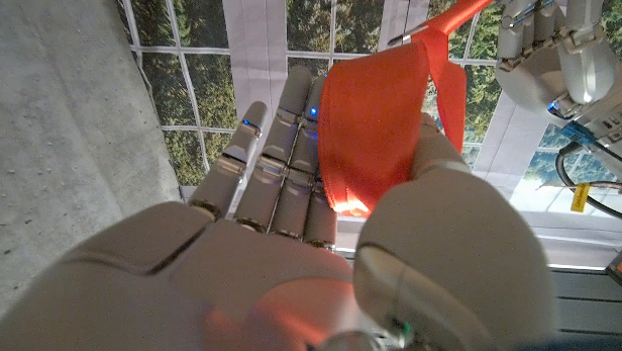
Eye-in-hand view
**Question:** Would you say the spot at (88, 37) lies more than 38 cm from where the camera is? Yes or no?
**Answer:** Yes

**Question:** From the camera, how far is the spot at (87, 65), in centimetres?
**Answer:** 58.2

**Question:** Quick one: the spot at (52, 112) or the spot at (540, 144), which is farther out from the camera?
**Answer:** spot at (540, 144)

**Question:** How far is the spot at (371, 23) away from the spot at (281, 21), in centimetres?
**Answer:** 22.0

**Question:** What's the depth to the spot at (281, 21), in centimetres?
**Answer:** 56.5

